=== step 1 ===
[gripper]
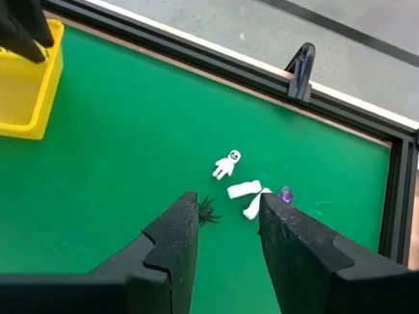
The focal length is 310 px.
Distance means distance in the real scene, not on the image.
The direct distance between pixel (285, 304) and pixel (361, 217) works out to twenty-nine centimetres.
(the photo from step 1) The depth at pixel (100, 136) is thirty-two centimetres.
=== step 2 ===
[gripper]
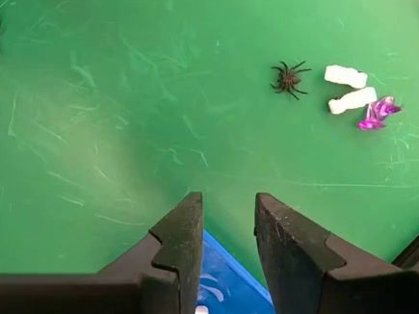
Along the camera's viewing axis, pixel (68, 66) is twenty-three centimetres out.
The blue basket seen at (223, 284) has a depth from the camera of twenty-six centimetres.
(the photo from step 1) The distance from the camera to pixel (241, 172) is thirty-three centimetres.
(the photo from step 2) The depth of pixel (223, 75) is twenty-five centimetres.
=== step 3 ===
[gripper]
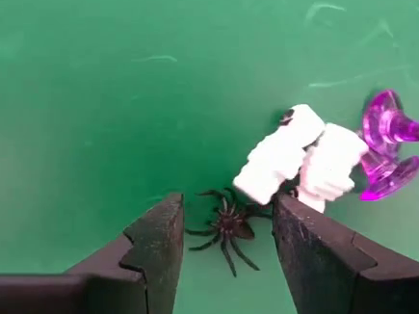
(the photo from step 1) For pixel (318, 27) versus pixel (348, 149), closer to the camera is pixel (348, 149).
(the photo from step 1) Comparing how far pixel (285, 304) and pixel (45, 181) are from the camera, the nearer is pixel (285, 304).
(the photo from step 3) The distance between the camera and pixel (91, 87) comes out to eleven centimetres.
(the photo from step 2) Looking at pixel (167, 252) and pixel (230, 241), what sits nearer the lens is pixel (167, 252).
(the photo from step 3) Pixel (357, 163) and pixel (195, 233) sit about six centimetres from each other.
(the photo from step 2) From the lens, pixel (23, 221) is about twenty-four centimetres away.
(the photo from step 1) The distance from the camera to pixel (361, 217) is thirty-three centimetres.
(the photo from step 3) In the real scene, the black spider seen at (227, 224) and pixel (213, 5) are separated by eight centimetres, point to point.
